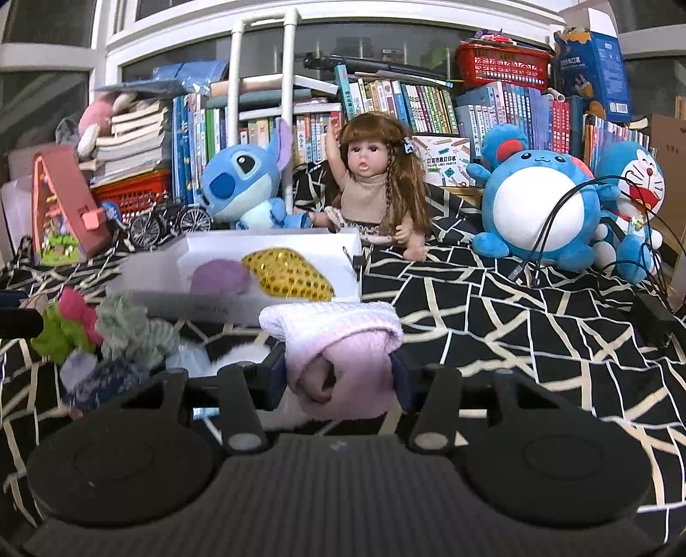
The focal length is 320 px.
The range from the camera to the point at (497, 22) is 54.8 centimetres.
Measured point to point, the point at (233, 402) and the point at (107, 367) are 19.8 centimetres apart.
Seen from the camera, the point at (107, 367) lies at a depth of 19.1 centimetres.
The depth of the point at (151, 194) is 56.3 centimetres.
Seen from the camera, the point at (352, 371) lies at a depth of 11.2 centimetres.
Along the camera's viewing axis, the point at (233, 402) is 7.1 centimetres out.
Out of the point at (383, 364) and the point at (190, 91), closest to the camera is the point at (383, 364).
